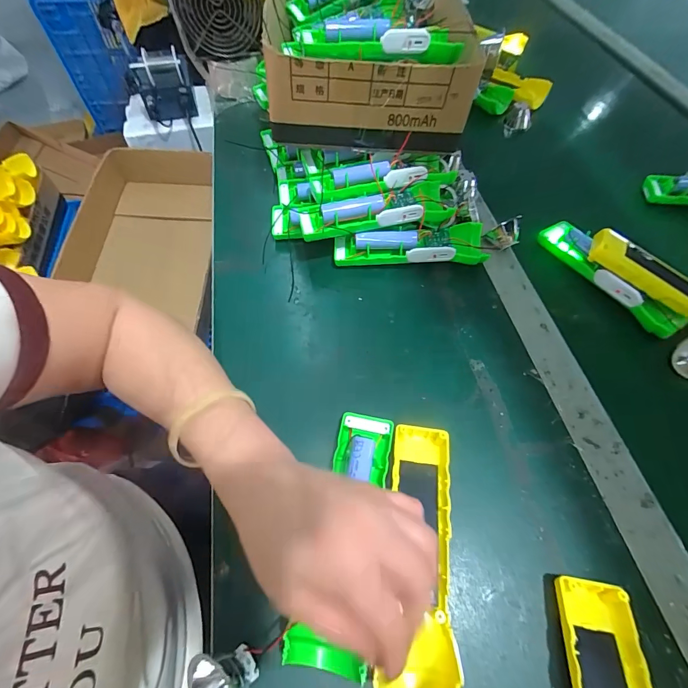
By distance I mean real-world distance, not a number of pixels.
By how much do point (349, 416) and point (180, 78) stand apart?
37.06 inches

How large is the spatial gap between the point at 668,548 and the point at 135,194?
94.4cm

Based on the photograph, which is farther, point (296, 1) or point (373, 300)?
point (296, 1)

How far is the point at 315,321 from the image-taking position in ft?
1.220

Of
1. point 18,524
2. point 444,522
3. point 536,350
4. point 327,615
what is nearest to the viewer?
point 18,524

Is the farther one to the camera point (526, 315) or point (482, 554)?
point (526, 315)

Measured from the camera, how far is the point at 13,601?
141mm

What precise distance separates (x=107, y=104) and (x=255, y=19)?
1680mm

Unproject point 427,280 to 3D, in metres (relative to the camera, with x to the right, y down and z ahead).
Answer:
(0.092, -0.071, 0.401)

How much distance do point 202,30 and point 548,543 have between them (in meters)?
0.757

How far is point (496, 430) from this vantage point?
310 millimetres

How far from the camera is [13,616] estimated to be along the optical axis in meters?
0.140

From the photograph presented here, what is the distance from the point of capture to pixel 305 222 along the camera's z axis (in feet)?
1.259

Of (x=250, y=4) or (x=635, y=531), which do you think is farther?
(x=250, y=4)

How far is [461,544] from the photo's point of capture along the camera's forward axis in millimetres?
278

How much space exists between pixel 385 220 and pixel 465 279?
0.110 metres

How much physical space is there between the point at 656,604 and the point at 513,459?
0.123 metres

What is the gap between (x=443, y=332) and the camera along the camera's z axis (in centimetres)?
36.6

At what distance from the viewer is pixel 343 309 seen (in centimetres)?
38.0

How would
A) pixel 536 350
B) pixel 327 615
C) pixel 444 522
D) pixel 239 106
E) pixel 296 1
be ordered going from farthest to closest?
1. pixel 239 106
2. pixel 296 1
3. pixel 536 350
4. pixel 444 522
5. pixel 327 615

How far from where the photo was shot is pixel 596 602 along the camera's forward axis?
0.246 metres

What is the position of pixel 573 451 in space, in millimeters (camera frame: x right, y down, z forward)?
(192, 90, 301)

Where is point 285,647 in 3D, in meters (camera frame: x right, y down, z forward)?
(-0.035, 0.183, 0.217)
